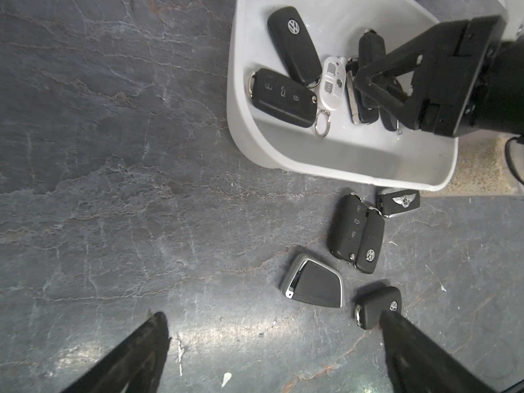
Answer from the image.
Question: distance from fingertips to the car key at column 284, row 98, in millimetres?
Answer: 164

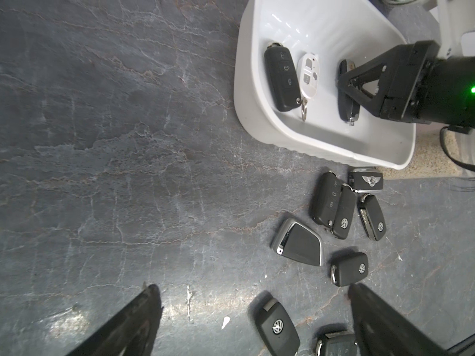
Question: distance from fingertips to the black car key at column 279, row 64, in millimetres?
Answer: 204

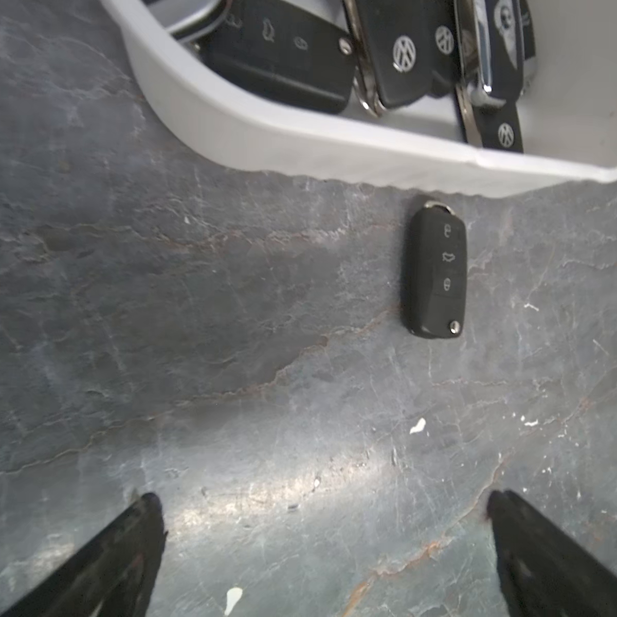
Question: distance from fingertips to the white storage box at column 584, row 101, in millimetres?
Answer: 242

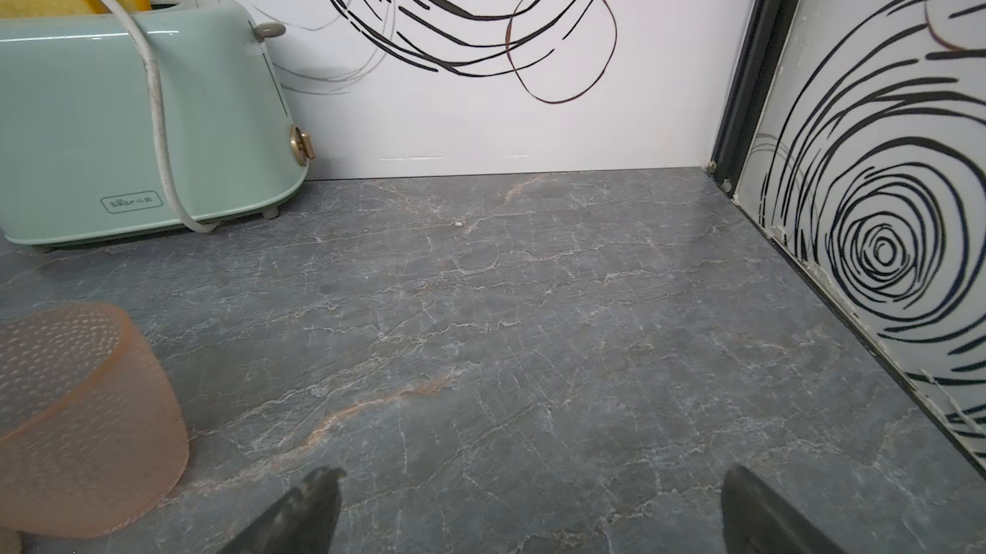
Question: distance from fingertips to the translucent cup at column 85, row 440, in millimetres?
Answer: 179

